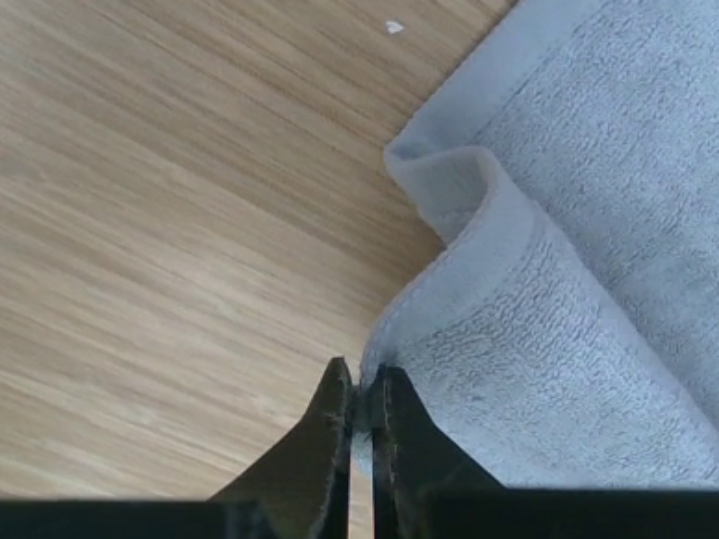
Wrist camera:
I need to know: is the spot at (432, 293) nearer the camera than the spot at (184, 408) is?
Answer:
yes
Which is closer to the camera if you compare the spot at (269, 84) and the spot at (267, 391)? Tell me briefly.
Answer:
The spot at (269, 84) is the nearer one.
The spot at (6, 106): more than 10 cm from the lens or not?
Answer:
yes
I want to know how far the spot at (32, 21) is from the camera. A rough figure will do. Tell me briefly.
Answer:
17 cm from the camera.
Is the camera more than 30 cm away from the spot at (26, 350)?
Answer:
no
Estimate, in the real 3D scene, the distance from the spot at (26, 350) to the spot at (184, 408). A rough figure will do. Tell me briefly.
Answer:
About 5 cm, straight-line.
